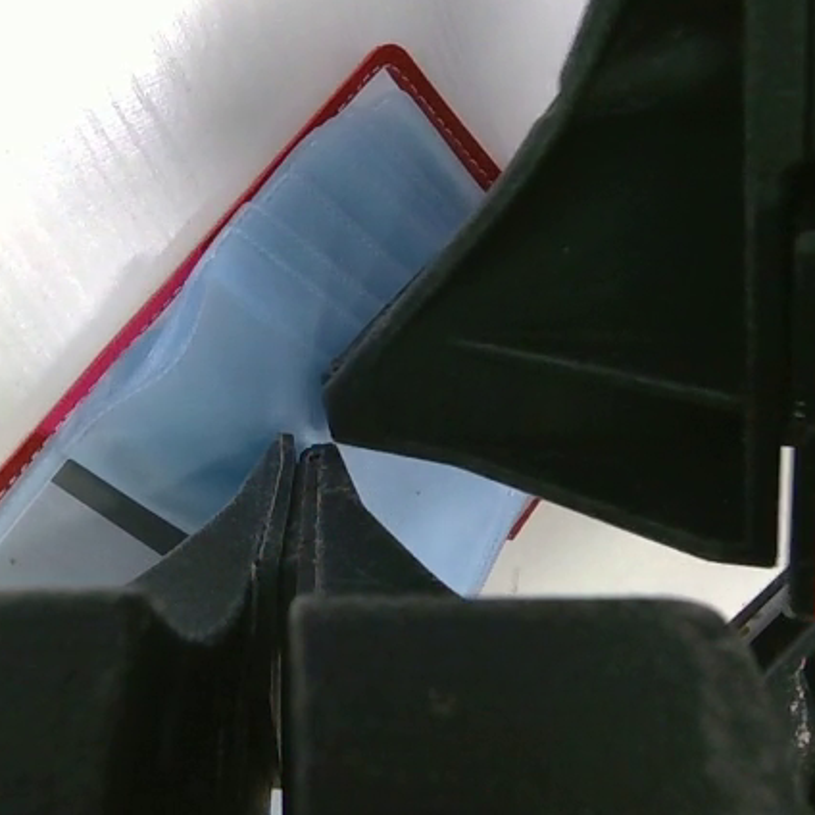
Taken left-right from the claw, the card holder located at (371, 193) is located 1.2 cm right.
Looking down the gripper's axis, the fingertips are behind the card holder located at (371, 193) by 4.1 cm.
